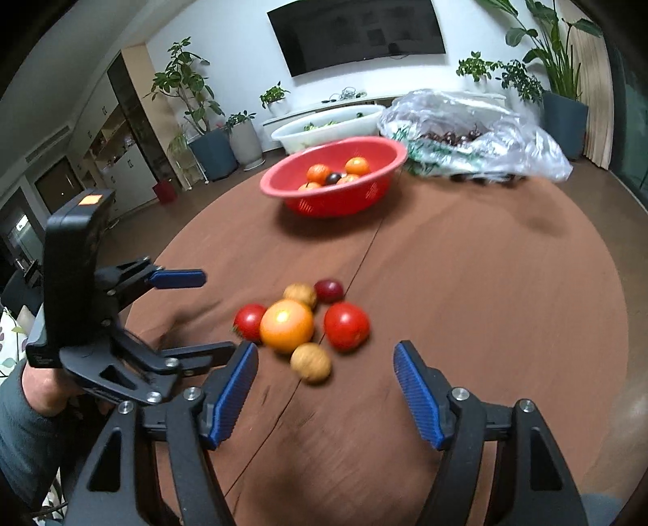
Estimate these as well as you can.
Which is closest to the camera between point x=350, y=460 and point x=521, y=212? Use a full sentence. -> Of the two, point x=350, y=460 and point x=521, y=212, the one nearest the camera is point x=350, y=460.
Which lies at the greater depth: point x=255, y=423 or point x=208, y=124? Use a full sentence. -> Between point x=255, y=423 and point x=208, y=124, the object deeper in the scene is point x=208, y=124.
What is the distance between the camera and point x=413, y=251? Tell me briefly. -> By my estimate, point x=413, y=251 is 222 millimeters from the camera.
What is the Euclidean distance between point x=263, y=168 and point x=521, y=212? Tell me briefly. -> Between point x=263, y=168 and point x=521, y=212, the distance is 2276 millimeters.
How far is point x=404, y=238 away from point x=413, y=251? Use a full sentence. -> The vector from point x=404, y=238 to point x=413, y=251 has a length of 22 millimeters.
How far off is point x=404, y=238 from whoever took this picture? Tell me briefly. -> The distance between the lens and point x=404, y=238 is 238 millimeters.
